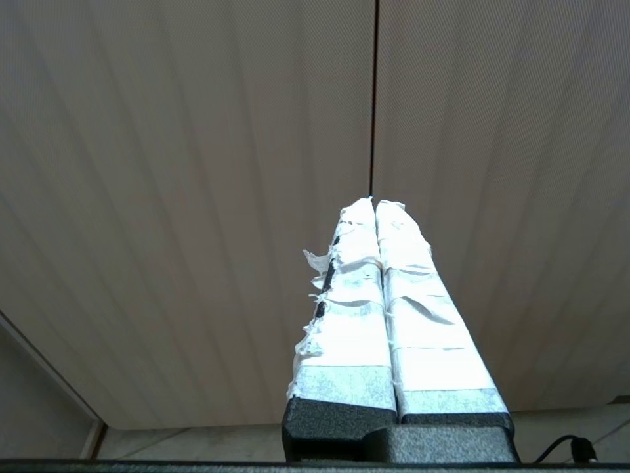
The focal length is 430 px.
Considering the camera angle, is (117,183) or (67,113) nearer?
(67,113)

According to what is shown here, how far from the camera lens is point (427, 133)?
339 mm

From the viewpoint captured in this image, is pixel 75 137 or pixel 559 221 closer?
pixel 75 137

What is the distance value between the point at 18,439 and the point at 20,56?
53.2cm

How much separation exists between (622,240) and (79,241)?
1.770 feet

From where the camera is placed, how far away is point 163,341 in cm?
52.8

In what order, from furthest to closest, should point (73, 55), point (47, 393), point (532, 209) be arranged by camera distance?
point (47, 393) → point (532, 209) → point (73, 55)

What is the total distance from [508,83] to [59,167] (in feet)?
1.17

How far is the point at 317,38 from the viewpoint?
0.946 feet

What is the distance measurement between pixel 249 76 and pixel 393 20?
104mm

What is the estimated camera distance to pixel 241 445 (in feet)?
2.39

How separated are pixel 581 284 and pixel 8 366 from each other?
72.5cm

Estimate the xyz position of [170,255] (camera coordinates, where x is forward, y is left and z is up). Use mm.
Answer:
(427, 140, -19)

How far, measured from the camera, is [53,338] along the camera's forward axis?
52.4 cm

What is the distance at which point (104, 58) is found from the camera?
29.8cm

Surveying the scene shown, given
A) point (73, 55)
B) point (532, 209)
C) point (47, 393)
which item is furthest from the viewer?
point (47, 393)

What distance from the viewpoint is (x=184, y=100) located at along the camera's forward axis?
318 mm

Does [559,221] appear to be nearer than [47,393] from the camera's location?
Yes

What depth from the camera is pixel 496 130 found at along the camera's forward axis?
1.111 ft

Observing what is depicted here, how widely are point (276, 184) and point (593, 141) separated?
269 mm

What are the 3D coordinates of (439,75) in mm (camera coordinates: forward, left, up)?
(307, -90, 116)

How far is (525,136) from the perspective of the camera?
34.3cm

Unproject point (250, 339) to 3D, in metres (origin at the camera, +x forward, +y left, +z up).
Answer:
(0.528, 0.078, -0.126)
